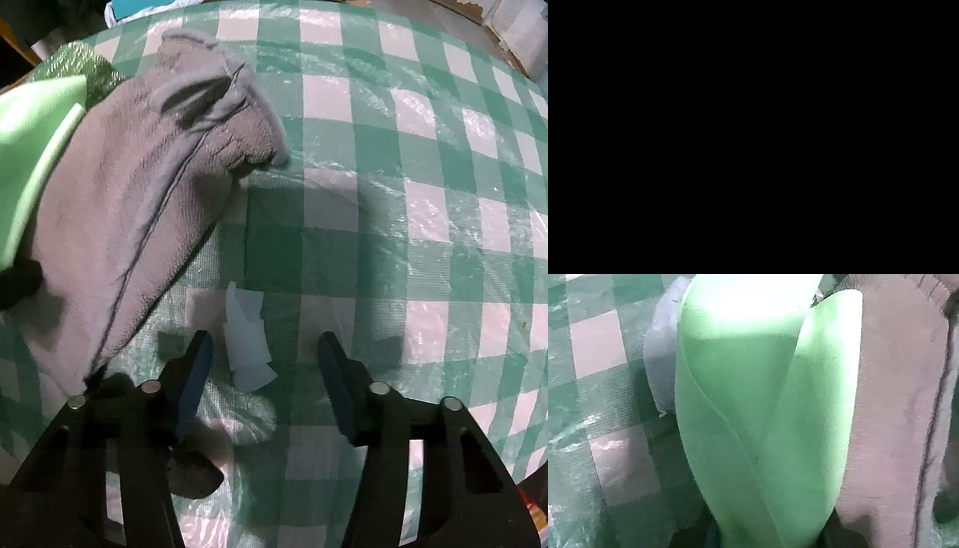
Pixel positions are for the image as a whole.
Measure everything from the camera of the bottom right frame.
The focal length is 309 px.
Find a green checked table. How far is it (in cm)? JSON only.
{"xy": [586, 348], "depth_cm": 14.4}
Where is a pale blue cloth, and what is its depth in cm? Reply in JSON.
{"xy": [663, 348], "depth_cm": 12.1}
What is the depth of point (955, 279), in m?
0.12
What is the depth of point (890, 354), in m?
0.12
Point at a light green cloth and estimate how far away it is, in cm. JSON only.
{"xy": [763, 398], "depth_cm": 8.7}
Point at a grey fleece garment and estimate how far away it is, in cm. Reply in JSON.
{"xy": [898, 398], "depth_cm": 12.4}
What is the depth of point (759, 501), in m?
0.09
